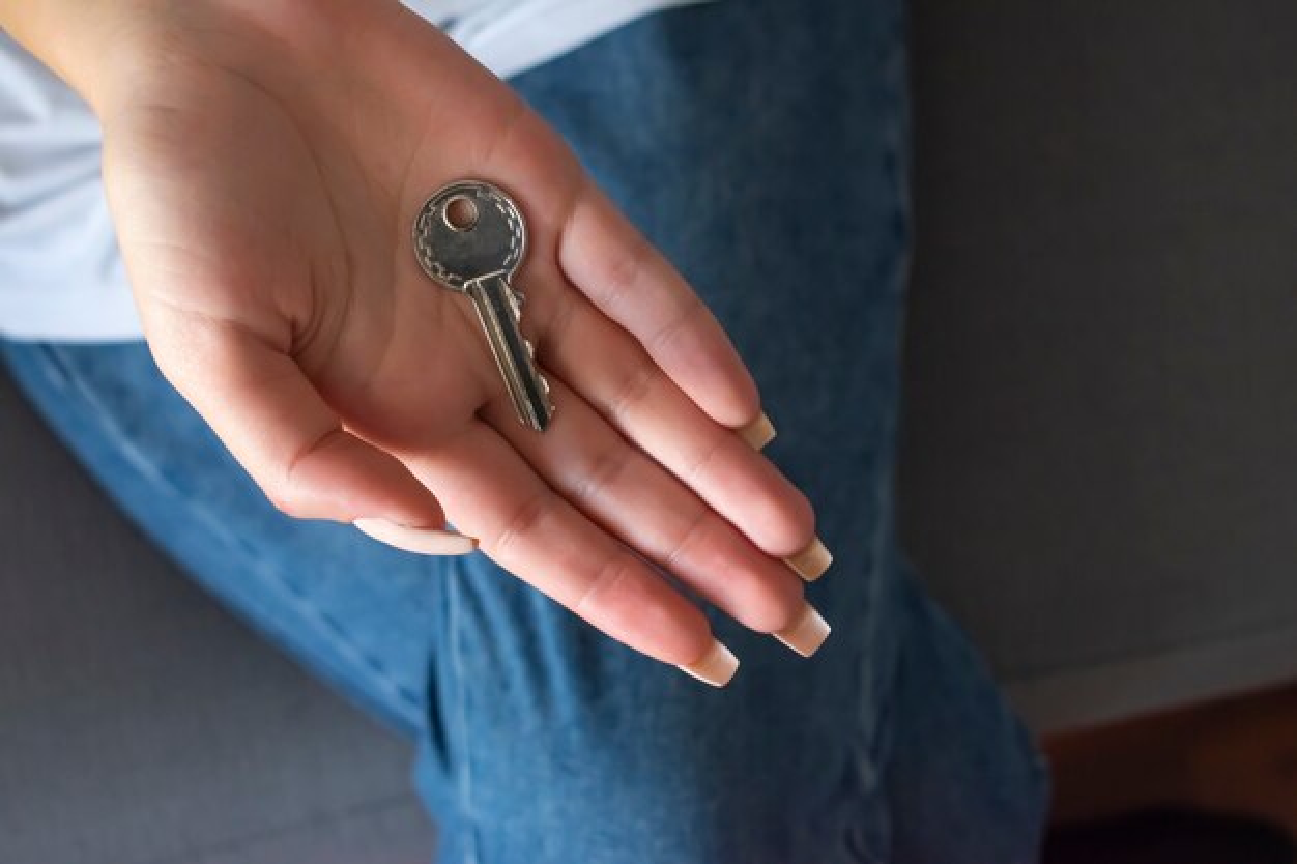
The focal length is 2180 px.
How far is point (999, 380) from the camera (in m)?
0.59
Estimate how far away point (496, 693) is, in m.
0.49
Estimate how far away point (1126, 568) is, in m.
0.59
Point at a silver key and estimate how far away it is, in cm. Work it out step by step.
Position in the image: (485, 272)
Edge pixels: (450, 185), (543, 429)
Size in pixels = √((543 − 450)² + (429 − 185)²) = 261 px
True size ≈ 5.3 cm
Depth = focal length × true size / size in pixels = 2180 × 5.3 / 261 = 44.3 cm
